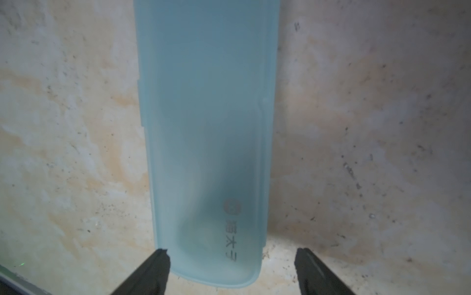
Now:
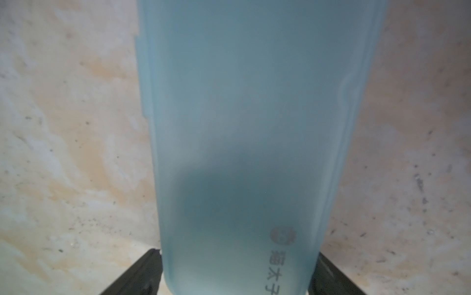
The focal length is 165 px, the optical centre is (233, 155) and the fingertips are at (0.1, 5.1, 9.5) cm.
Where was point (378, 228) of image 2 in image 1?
[325, 212]
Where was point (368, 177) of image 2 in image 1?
[306, 167]
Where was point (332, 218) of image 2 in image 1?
[283, 203]
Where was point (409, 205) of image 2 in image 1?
[346, 190]
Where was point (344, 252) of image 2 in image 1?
[300, 235]
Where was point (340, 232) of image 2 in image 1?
[293, 216]
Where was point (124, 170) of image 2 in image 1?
[133, 166]
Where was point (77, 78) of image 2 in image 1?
[108, 106]
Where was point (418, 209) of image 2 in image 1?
[354, 194]
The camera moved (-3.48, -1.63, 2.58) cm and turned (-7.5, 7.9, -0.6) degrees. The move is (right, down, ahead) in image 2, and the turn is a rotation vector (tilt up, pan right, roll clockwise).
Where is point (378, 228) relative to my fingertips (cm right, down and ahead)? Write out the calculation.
In image 1: (325, 212)
Lens distortion: small
With the camera's turn undone = (325, 212) rotated by (7.5, -7.9, 0.6) degrees = (294, 187)
Parallax in x = 294 - 378 = -84 px
Pixels from centre = 294 - 233 = 61 px
Depth = (focal length * move right - pixels from centre * move ahead) / parallax = (165 * (-3.48) - 61 * 2.58) / (-84) = (-574.2 - 157.38) / (-84) = -731.58 / (-84) = 8.7 cm
Right of the camera: about 7.7 cm
Down from the camera: about 3.6 cm
Offset = (right, down, depth) - fingertips = (7.7, 3.6, 8.7) - (0.1, 5.1, 9.5) = (7.6, -1.5, -0.8) cm
Is that point where the fingertips would close? no
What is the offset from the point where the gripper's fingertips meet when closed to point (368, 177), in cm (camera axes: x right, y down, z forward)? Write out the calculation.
In image 1: (306, 167)
Lens distortion: small
With the camera's turn undone = (306, 167) rotated by (7.5, -7.9, 0.6) degrees = (280, 146)
Parallax in x = 280 - 368 = -88 px
Pixels from centre = 280 - 233 = 47 px
Depth = (focal length * move right - pixels from centre * move ahead) / parallax = (165 * (-3.48) - 47 * 2.58) / (-88) = (-574.2 - 121.26) / (-88) = -695.46 / (-88) = 7.9 cm
Right of the camera = (x - centre x) * depth / focal length = (368 - 233) * 7.9 / 165 = 6.5 cm
Down from the camera = (y - centre y) * depth / focal length = (177 - 155) * 7.9 / 165 = 1.1 cm
Offset = (right, down, depth) - fingertips = (6.5, 1.1, 7.9) - (0.1, 5.1, 9.5) = (6.4, -4.0, -1.6) cm
Is that point where the fingertips would close? no
